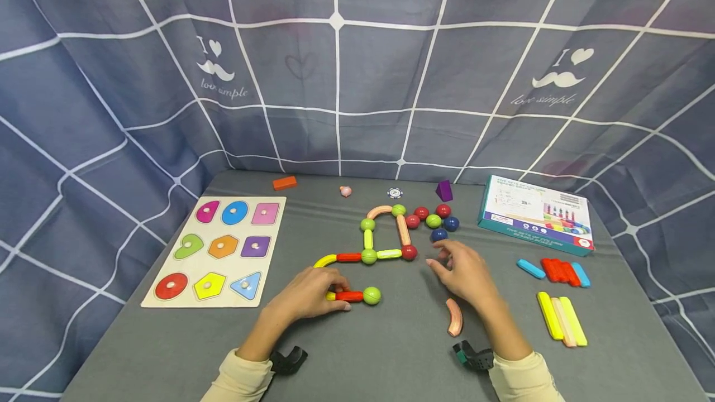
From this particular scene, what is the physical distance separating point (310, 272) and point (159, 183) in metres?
0.421

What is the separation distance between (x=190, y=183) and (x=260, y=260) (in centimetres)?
31.4

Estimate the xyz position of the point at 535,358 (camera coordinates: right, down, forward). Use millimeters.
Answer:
(241, 242, 356)

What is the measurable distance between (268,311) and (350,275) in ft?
0.606

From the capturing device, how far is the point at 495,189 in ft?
2.115

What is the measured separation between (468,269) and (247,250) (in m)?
0.447

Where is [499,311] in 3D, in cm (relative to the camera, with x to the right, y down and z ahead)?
(20.8, 18.4, 38.4)

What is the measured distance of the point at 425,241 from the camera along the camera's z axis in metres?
0.582

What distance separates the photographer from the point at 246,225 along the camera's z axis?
611 millimetres

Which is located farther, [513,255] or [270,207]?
[270,207]

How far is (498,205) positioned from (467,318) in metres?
0.298

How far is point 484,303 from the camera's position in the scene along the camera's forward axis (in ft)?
1.285

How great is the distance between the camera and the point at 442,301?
49.2cm

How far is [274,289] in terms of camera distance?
0.510 meters

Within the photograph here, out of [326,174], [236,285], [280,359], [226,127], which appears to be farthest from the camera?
[326,174]

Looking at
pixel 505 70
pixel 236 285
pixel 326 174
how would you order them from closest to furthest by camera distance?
1. pixel 505 70
2. pixel 236 285
3. pixel 326 174

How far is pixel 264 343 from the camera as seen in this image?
0.372m

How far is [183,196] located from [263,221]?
0.705ft

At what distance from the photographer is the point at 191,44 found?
1.484ft

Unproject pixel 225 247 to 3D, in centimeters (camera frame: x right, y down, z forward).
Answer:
(-29.7, 11.5, 56.8)

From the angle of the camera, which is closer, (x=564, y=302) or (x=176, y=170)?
(x=564, y=302)

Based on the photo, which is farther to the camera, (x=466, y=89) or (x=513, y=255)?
(x=513, y=255)

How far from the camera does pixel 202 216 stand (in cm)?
62.8
